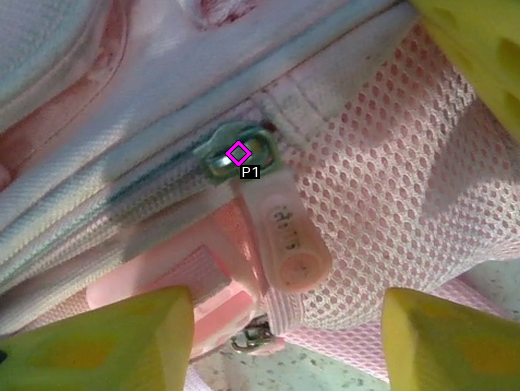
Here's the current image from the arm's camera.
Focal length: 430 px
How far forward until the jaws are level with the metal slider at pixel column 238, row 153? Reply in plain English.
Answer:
Counting only the direction the gripper points, the metal slider at pixel column 238, row 153 is ahead of the jaw tips by 0.3 in.
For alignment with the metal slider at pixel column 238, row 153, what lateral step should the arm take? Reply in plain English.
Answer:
The left/right gap between the gripper fingers and the metal slider at pixel column 238, row 153 measures 0.4 in left.
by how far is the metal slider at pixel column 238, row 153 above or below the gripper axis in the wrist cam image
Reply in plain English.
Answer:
To bring the jaws onto the metal slider at pixel column 238, row 153 vertically in the wrist view, the gripper should travel 1.4 in up.
